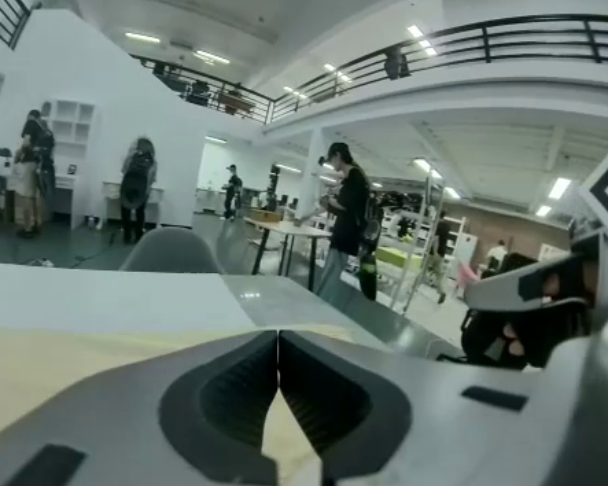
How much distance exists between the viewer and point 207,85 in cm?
425.0

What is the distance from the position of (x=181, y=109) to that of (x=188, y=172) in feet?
3.808

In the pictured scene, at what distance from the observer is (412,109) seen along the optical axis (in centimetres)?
214.7

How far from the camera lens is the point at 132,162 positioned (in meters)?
1.856

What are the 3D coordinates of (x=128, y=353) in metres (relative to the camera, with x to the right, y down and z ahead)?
(-0.262, 0.178, 0.233)

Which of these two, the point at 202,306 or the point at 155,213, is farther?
the point at 155,213

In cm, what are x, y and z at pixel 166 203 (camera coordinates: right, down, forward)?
(-238.2, -66.4, 309.2)

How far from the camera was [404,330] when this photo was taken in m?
2.029

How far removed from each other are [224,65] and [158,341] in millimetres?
9404

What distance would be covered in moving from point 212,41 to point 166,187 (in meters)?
6.142

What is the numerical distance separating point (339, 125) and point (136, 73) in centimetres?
358.7

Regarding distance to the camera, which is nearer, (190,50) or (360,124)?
(360,124)

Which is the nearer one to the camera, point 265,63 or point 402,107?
point 402,107

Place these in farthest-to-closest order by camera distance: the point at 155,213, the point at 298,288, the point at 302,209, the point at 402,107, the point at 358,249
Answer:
the point at 302,209, the point at 155,213, the point at 402,107, the point at 358,249, the point at 298,288

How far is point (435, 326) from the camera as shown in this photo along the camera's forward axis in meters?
2.548

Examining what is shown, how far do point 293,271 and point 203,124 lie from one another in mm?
3063

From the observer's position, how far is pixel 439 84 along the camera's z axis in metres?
1.776

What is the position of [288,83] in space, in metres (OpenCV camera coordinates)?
(-0.390, -5.684, 6.164)

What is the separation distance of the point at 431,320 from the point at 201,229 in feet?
13.962

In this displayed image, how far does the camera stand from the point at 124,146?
7.690 ft

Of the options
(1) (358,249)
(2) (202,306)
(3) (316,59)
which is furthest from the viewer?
(3) (316,59)

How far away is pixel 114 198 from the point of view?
2.271 meters

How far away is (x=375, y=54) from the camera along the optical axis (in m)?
2.583
